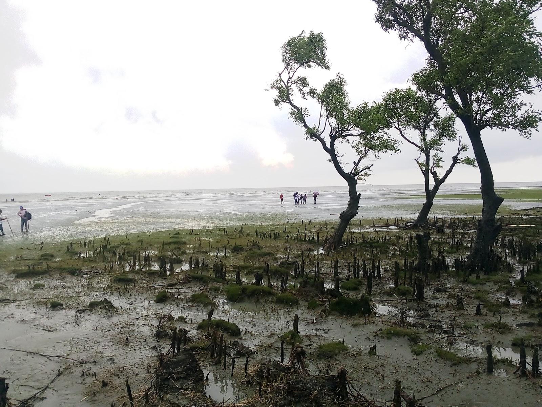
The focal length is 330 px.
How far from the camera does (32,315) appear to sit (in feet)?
27.7

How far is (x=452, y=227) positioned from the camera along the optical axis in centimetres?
2097

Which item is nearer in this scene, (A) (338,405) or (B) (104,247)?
(A) (338,405)

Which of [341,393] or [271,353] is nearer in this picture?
[341,393]

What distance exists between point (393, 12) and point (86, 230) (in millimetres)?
25795

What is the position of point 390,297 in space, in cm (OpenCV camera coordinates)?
(341, 268, 944)

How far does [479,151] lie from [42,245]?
21.9 meters

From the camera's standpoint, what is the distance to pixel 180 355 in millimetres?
5551

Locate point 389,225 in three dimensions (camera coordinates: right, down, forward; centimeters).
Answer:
(938, 175, 2611)

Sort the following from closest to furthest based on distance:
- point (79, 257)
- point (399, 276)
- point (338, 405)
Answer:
point (338, 405)
point (399, 276)
point (79, 257)

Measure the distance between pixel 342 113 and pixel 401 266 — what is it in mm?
8027

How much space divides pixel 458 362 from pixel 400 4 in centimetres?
1386

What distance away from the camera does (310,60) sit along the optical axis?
18.2 meters

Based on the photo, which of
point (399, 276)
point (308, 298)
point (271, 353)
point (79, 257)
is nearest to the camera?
point (271, 353)

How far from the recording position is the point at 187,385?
16.8 feet

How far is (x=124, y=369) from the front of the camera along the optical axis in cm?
579

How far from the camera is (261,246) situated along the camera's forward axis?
1741cm

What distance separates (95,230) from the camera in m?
26.7

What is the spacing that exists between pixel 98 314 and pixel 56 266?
264 inches

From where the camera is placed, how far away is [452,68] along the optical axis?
11617mm

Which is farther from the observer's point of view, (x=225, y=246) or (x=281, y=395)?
(x=225, y=246)

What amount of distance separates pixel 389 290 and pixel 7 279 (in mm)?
13335

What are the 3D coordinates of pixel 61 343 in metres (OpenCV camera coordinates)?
(-4.34, 2.89, 6.84)
